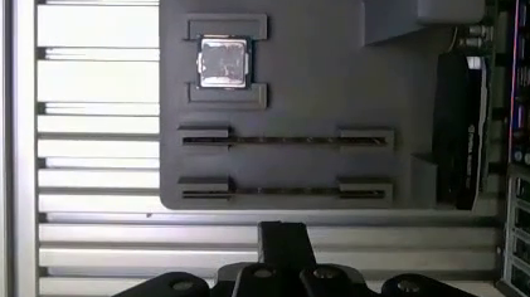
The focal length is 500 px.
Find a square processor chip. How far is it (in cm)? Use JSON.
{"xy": [223, 58], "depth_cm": 33.6}
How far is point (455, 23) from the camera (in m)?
0.21
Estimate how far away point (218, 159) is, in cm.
34.8
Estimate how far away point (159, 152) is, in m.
0.35
